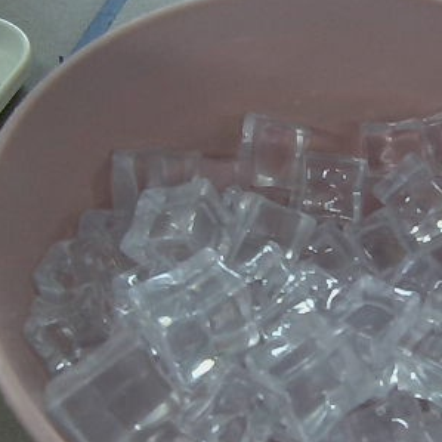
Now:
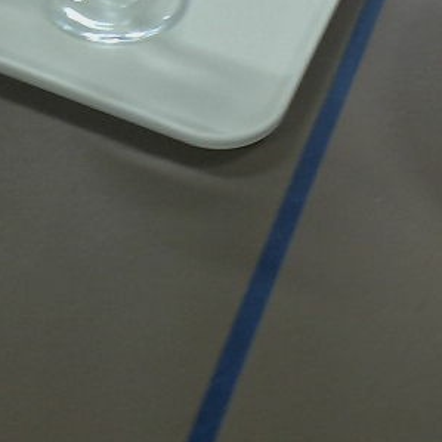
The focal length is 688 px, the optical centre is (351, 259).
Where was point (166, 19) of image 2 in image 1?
out of view
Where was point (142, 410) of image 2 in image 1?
out of view
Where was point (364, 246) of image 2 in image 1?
out of view
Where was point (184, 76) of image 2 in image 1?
out of view
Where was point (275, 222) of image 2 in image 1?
out of view
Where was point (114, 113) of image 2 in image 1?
out of view
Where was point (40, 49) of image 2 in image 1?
out of view
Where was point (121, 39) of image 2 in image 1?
out of view
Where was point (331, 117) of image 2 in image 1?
out of view
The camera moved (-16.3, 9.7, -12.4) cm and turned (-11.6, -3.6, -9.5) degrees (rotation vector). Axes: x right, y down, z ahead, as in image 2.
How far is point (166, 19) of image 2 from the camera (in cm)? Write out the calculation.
In image 1: out of view, so can't triangulate
Estimated depth ~ 34.2 cm
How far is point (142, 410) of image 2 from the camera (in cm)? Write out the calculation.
In image 1: out of view, so can't triangulate
Estimated depth ~ 26.2 cm
